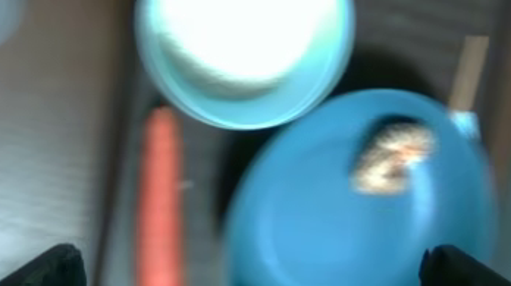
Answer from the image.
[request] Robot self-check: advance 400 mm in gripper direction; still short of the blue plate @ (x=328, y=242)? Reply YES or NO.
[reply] NO.
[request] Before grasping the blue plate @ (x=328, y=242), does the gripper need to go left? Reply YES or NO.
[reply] NO.
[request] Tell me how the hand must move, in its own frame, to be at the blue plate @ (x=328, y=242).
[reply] 52 mm to the right, 177 mm down and 200 mm forward.
